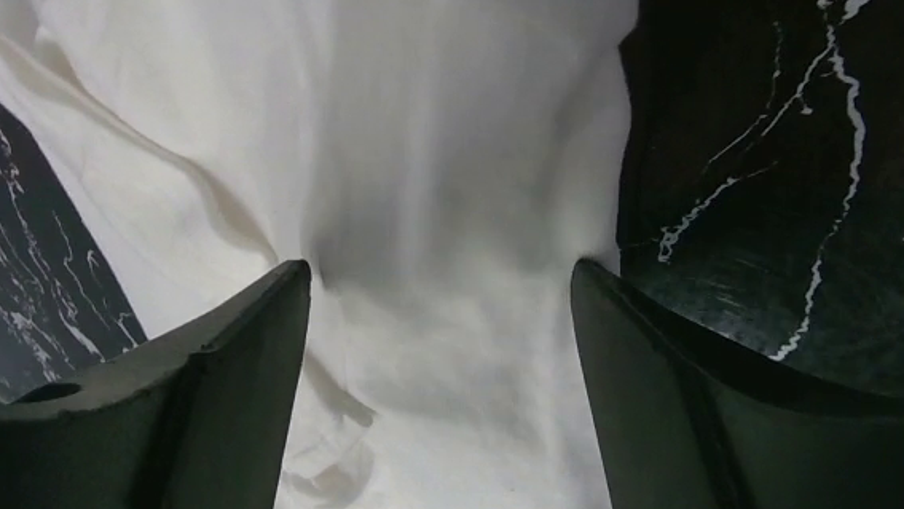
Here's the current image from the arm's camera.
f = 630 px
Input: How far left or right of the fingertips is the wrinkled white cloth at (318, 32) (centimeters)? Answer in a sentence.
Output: Compared with the fingertips, the wrinkled white cloth sits off to the side by 2.6 cm left.
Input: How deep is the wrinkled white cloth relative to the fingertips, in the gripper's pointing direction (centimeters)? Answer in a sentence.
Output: The forward offset of the wrinkled white cloth from the gripper's fingertips along the approach axis is 3.2 cm.
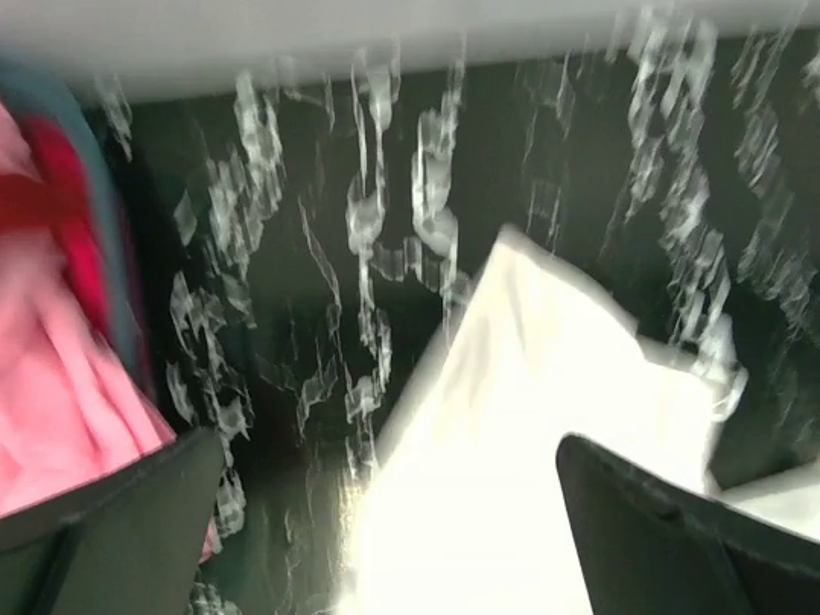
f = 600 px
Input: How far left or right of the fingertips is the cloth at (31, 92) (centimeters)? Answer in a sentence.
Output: Compared with the fingertips, the cloth at (31, 92) sits off to the side by 19.3 cm left.
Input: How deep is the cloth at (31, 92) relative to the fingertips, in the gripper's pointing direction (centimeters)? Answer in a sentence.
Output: The forward offset of the cloth at (31, 92) from the gripper's fingertips along the approach axis is 23.0 cm.
